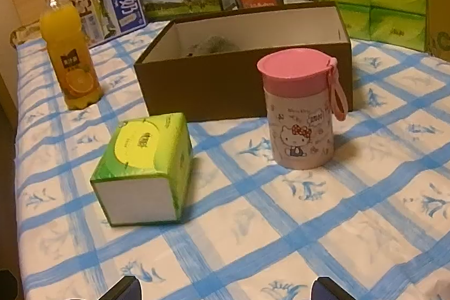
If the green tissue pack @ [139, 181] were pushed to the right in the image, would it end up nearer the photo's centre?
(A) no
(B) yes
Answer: B
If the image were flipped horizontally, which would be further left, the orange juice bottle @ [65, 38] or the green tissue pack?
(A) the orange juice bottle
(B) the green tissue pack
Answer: B
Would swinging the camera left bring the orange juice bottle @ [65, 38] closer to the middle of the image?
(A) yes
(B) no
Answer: A
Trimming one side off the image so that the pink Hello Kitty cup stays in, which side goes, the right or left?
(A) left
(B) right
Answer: A
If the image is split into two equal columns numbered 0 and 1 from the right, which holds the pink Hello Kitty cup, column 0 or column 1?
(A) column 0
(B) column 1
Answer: A
